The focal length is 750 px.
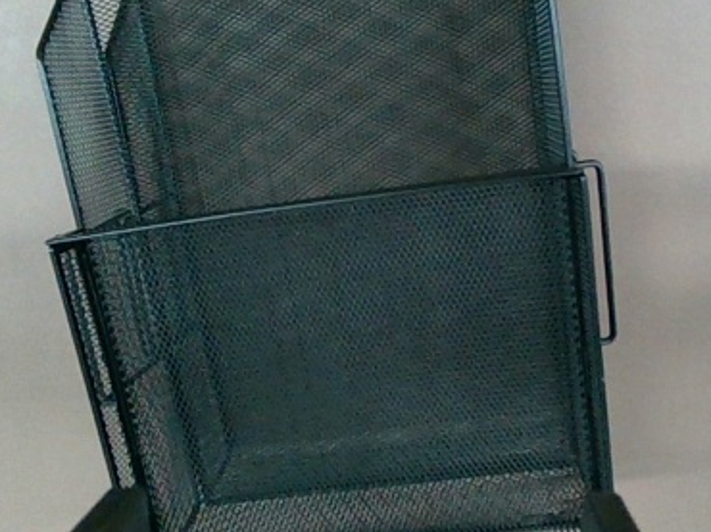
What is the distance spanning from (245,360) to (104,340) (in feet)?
0.48

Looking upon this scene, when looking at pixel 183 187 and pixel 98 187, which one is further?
pixel 183 187

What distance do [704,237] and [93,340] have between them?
369mm

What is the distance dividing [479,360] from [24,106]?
34.0cm

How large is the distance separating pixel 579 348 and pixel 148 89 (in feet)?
0.99

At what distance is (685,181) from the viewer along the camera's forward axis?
457 millimetres

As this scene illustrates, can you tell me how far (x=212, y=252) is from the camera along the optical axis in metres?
0.50

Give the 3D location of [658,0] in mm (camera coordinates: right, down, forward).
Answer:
(184, -162, 433)

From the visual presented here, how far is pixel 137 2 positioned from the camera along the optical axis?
462 millimetres

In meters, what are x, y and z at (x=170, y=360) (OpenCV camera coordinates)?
(-0.109, 0.056, 0.456)

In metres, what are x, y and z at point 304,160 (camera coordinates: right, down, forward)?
(-0.032, -0.068, 0.482)

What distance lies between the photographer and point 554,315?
1.586 ft

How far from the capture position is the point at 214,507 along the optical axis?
46.5 centimetres

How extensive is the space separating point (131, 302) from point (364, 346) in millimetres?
162

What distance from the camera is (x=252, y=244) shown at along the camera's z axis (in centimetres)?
49.8

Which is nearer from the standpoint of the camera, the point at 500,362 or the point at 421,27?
the point at 421,27

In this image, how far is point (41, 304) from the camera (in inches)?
20.79

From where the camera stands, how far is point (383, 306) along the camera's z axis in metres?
0.50

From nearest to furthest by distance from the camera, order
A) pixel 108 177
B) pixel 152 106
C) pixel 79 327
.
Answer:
1. pixel 79 327
2. pixel 108 177
3. pixel 152 106

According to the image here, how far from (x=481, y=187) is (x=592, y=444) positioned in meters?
0.15

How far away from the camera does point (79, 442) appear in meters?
0.55

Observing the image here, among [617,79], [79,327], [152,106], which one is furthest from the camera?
[152,106]
